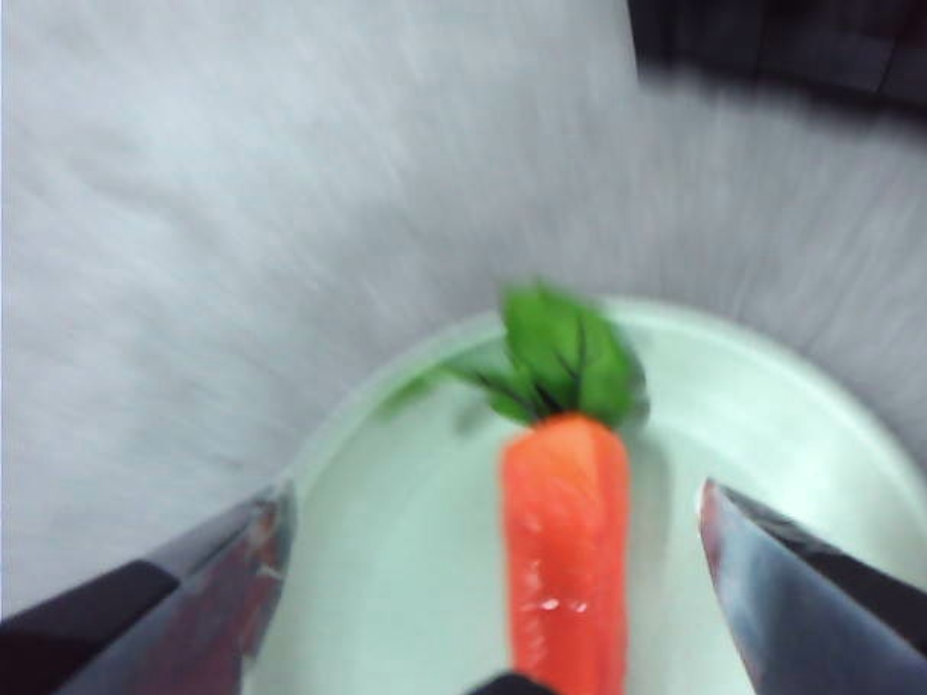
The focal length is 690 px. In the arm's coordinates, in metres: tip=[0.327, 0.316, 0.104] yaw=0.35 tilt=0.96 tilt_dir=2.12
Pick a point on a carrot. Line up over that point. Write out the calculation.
Carrot: pixel (564, 552)
Where the gripper would land: (557, 577)
Error right in the image: about 0.002 m
Error up in the image: about 0.006 m
Image right, in the arm's axes = (cos(yaw), sin(yaw)) = (cos(0.35), sin(0.35)) = (0.939, 0.343)
Image up, in the arm's axes = (-sin(yaw), cos(yaw)) = (-0.343, 0.939)
Move = error right * image right + error up * image up = 0.002 * (0.939, 0.343) + 0.006 * (-0.343, 0.939) = (0.000, 0.006) m
Target = tip + move = (0.327, 0.316) + (0.000, 0.006) = (0.327, 0.322) m
Length of the move = sqrt(0.000^2 + 0.006^2) = 0.006 m
Lined up already (within 0.02 m)? 0.006 < 0.02, so yes
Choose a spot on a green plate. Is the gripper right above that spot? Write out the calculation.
Green plate: pixel (381, 581)
Where the gripper would land: (557, 577)
Error right in the image: about -0.065 m
Error up in the image: about 0.011 m
Image right, in the arm's axes = (cos(yaw), sin(yaw)) = (cos(0.35), sin(0.35)) = (0.939, 0.343)
Image up, in the arm's axes = (-sin(yaw), cos(yaw)) = (-0.343, 0.939)
Move = error right * image right + error up * image up = -0.065 * (0.939, 0.343) + 0.011 * (-0.343, 0.939) = (-0.065, -0.012) m
Target = tip + move = (0.327, 0.316) + (-0.065, -0.012) = (0.262, 0.304) m
Length of the move = sqrt((-0.065)^2 + (-0.012)^2) = 0.066 m
Lined up (within 0.02 m)? 0.066 >= 0.02, so no
